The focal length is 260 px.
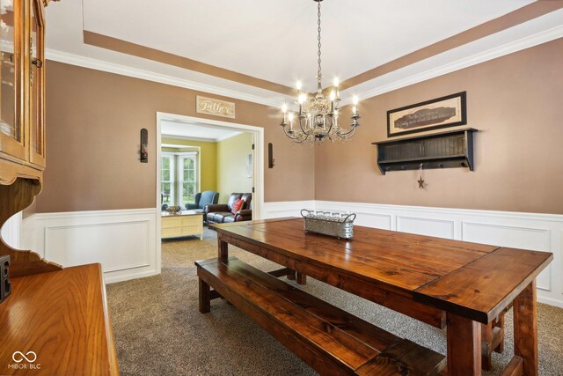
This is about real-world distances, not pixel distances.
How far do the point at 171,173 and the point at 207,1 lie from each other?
693 cm

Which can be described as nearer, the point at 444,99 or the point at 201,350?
the point at 201,350

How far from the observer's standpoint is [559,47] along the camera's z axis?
97.0 inches

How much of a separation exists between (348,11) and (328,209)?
308 cm

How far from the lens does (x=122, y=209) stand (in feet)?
10.5

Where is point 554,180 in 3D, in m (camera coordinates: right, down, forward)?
(2.57, -0.07, 2.49)

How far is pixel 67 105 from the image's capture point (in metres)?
2.90

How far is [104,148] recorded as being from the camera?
309cm

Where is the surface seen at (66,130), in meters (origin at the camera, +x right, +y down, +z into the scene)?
(-2.35, -0.62, 2.89)

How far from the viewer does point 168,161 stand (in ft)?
27.7

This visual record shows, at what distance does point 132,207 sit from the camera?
3258mm

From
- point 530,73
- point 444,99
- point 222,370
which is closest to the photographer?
point 222,370

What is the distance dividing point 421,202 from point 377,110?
150cm

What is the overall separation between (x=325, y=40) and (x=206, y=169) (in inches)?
255

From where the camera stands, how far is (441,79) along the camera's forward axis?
3.27 m

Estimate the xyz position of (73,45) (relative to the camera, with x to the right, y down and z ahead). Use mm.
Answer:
(-2126, -1456, 2701)

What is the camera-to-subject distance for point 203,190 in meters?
8.52

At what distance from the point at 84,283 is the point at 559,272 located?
12.3 feet

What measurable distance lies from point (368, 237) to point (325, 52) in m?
2.29

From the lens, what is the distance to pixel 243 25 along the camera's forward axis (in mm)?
2613

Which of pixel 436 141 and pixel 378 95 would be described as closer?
pixel 436 141

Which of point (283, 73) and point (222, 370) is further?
point (283, 73)

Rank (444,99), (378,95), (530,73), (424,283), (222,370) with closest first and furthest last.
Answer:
(424,283), (222,370), (530,73), (444,99), (378,95)
